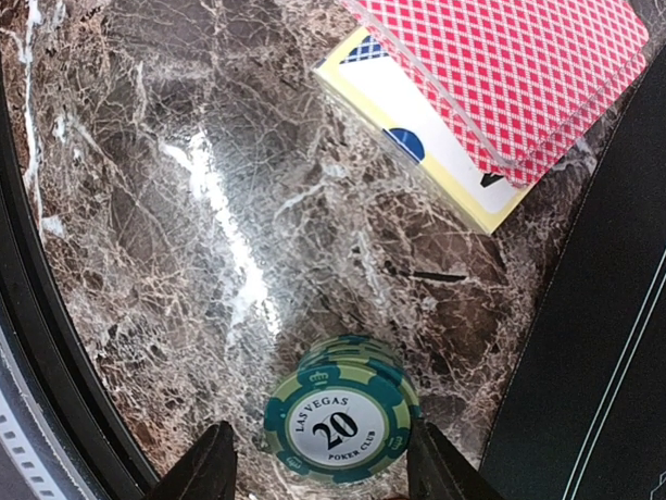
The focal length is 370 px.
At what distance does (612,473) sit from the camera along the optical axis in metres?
0.114

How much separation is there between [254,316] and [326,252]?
33 mm

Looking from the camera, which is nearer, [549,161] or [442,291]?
[549,161]

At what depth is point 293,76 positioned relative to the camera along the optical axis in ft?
0.365

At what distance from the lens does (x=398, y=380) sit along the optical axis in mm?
91

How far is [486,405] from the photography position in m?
0.118

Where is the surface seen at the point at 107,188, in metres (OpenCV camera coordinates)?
(-0.086, -0.024, 0.122)

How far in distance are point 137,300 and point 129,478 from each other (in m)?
0.097

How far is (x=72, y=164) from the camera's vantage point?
0.123 metres

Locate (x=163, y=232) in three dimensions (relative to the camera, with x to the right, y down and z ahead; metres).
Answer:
(-0.060, -0.006, 0.122)

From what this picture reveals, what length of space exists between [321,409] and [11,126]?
18.3cm

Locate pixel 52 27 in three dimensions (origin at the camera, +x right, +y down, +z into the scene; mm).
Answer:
(-129, -104, 117)

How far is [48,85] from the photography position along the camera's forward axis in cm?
12.0

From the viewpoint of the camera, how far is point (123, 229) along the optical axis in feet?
0.405

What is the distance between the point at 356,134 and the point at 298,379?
0.243ft

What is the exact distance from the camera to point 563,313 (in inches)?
4.32

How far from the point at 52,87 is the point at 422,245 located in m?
0.165

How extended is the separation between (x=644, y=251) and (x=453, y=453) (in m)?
0.102

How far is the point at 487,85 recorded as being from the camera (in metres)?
0.073

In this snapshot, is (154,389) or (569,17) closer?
(569,17)
